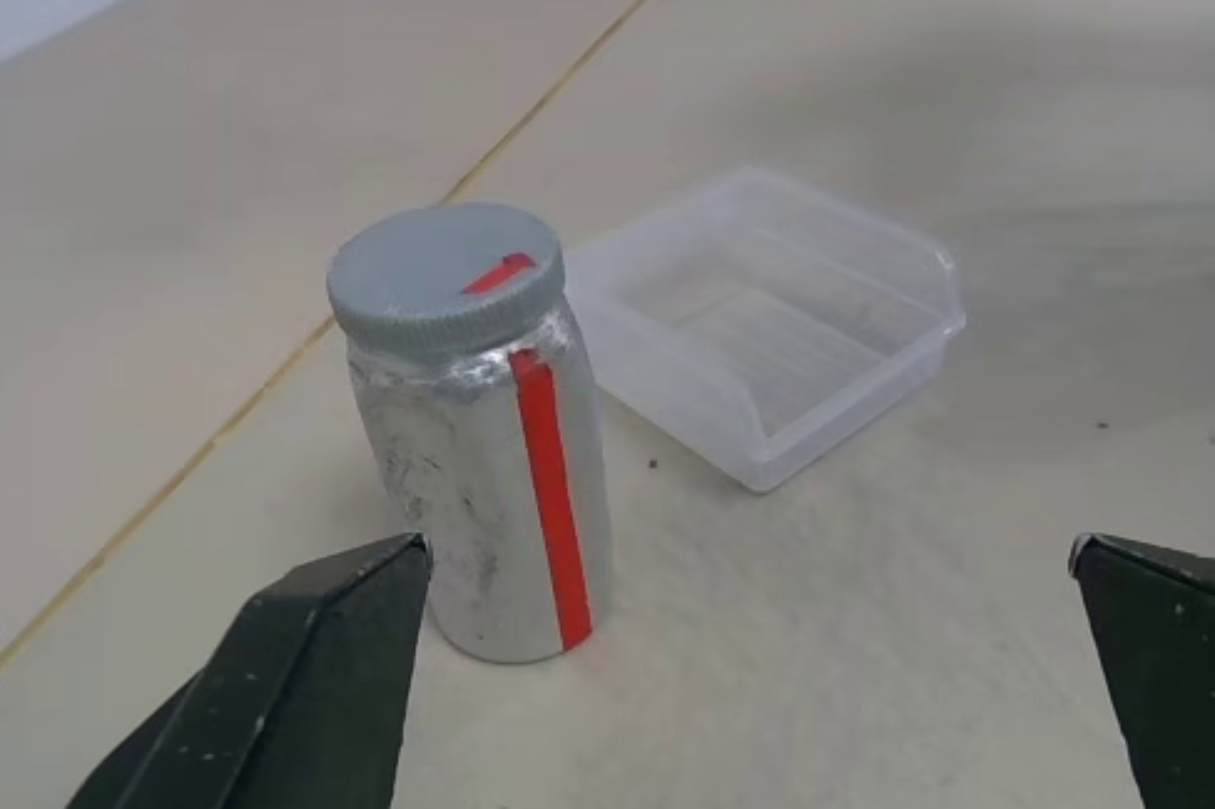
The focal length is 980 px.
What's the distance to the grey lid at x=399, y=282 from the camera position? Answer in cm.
19.8 centimeters

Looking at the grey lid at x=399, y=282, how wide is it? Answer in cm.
4.7 centimeters

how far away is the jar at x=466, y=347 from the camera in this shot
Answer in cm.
19.9 centimeters

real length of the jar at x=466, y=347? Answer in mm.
114 millimeters

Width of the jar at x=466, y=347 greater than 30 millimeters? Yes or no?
yes

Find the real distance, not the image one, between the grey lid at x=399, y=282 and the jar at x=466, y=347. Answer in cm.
1.9 centimeters

